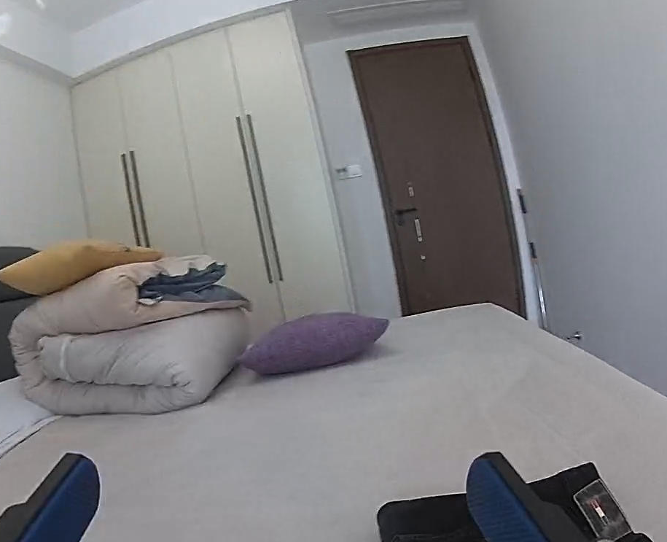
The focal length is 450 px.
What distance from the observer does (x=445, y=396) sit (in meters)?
0.837

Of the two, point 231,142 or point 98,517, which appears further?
point 231,142

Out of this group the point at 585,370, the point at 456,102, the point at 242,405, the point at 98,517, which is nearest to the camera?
the point at 98,517

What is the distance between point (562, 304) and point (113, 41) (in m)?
3.613

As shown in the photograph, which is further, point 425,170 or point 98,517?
point 425,170

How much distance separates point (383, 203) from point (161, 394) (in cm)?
245.4

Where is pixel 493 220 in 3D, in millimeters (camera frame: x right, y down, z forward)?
(1178, -386, 3174)

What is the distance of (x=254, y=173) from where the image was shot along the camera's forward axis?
2.732 meters

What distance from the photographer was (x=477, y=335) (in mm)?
1224

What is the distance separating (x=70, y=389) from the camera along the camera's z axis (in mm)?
1167

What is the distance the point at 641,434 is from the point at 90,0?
3543 mm

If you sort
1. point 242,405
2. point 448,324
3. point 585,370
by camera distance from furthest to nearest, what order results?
point 448,324 → point 242,405 → point 585,370

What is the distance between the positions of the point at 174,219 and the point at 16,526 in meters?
2.951

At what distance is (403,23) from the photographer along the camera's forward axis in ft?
10.301

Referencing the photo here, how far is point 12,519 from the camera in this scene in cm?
6.7

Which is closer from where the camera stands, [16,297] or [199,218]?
[16,297]

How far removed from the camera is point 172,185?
281.2 centimetres

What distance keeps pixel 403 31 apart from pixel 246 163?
5.499 ft

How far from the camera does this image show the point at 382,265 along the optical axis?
3269 millimetres

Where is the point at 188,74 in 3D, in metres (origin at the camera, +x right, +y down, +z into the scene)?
(-0.934, -1.350, 2.746)

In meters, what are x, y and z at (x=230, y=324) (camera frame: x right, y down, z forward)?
(-0.329, 0.169, 1.417)

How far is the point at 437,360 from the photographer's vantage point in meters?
1.079

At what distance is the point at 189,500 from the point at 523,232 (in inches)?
121.59
